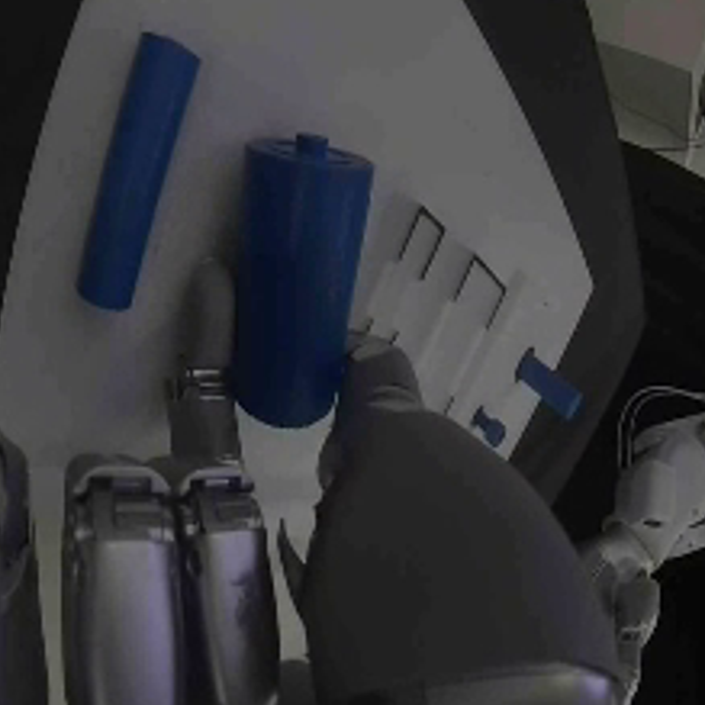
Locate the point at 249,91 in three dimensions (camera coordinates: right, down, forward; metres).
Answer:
(-0.026, -0.058, 0.110)

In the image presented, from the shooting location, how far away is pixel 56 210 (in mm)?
86

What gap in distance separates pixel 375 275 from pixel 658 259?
1.372 m

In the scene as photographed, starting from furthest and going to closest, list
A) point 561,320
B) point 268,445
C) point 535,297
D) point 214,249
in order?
point 561,320 > point 535,297 > point 268,445 > point 214,249

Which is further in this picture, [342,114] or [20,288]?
[342,114]

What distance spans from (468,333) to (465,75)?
89mm

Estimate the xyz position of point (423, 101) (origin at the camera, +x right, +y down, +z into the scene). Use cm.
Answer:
(2.8, -7.5, 15.4)

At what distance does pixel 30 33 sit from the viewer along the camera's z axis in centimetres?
7.0

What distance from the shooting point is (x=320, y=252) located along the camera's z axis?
0.341ft

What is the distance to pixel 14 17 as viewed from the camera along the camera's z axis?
2.61 inches

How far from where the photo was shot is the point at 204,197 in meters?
0.112

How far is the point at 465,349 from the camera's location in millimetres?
201

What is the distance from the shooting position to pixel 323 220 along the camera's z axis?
4.00 inches

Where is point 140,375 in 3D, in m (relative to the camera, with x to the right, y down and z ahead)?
(-0.062, 0.004, 0.117)

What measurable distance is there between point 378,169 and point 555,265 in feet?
0.609

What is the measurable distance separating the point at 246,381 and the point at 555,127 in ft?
0.704

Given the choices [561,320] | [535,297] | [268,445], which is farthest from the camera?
[561,320]

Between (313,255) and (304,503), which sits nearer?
(313,255)

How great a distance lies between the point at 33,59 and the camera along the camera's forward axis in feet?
0.237

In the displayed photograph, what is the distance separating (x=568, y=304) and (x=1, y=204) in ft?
1.165

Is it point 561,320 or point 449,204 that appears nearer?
point 449,204

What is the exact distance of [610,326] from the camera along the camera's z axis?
0.462 m

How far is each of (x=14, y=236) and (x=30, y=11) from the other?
43 millimetres
